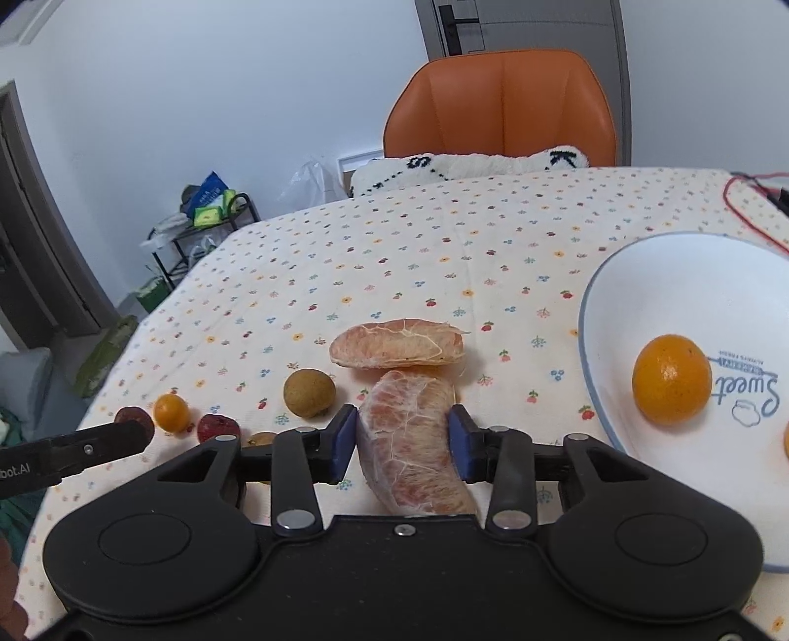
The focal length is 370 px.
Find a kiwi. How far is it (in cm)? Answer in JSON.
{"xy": [308, 392], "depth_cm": 18.1}
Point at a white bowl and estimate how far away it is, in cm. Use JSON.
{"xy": [719, 292], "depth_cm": 16.6}
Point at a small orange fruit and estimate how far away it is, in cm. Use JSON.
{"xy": [672, 373], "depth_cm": 11.8}
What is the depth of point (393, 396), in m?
0.13
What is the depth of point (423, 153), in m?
0.70
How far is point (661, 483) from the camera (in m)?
0.06
